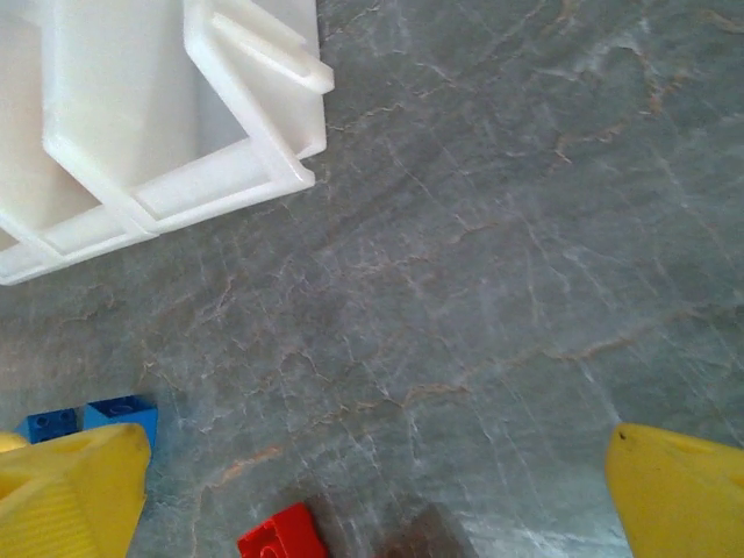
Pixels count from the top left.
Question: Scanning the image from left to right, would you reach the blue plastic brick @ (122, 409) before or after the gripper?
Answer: Before.

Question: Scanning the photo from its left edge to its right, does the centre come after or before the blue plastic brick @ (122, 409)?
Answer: After.

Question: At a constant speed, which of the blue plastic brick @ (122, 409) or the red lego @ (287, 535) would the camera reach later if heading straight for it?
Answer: The blue plastic brick.

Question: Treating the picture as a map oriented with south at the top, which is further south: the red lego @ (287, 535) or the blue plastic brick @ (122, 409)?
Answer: The blue plastic brick.

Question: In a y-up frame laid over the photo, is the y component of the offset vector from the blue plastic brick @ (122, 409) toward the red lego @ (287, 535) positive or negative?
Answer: Negative.

